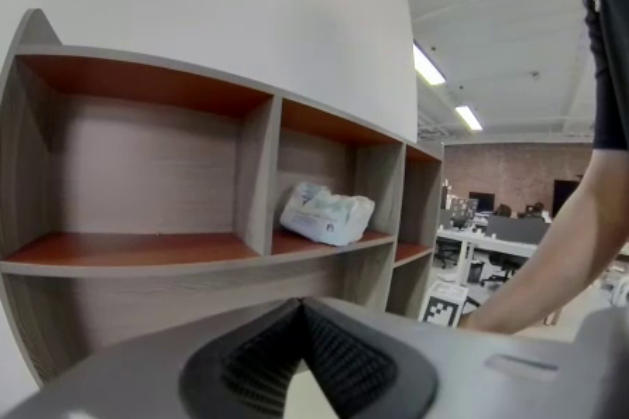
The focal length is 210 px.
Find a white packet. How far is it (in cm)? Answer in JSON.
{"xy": [327, 213], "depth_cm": 34.2}
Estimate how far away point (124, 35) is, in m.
0.223
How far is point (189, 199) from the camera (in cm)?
31.7
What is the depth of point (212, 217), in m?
0.339
